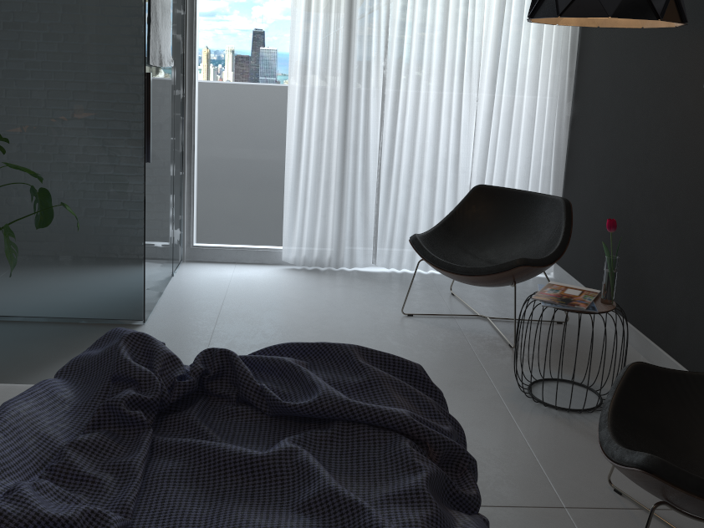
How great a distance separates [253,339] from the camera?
3.68 metres

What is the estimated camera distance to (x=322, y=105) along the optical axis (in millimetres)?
4618

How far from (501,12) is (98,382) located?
143 inches

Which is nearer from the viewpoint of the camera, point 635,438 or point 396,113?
point 635,438

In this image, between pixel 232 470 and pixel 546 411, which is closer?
pixel 232 470

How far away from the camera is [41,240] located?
3644 millimetres

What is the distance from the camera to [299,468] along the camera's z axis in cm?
151

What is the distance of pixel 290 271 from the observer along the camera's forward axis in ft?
15.9

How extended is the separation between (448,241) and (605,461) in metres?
1.75

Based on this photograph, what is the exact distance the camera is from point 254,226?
4.97m

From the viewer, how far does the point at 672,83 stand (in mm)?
3475

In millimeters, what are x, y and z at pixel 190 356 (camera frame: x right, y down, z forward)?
(-746, 423, 3442)

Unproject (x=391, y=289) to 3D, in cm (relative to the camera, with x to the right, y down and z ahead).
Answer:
(24, 15, 460)

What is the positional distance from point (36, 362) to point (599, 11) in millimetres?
2731

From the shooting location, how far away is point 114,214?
3633 millimetres

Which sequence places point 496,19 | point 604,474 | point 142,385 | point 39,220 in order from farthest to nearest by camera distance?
point 496,19, point 39,220, point 604,474, point 142,385

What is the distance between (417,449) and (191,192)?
3.54 meters

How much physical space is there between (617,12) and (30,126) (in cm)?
267

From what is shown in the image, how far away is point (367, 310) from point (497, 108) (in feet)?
5.33

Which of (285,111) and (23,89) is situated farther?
(285,111)

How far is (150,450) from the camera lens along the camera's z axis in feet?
5.37

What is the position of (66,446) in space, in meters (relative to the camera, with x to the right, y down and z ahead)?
(-0.59, 0.38, 1.56)

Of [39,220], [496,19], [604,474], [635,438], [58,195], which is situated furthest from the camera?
[496,19]
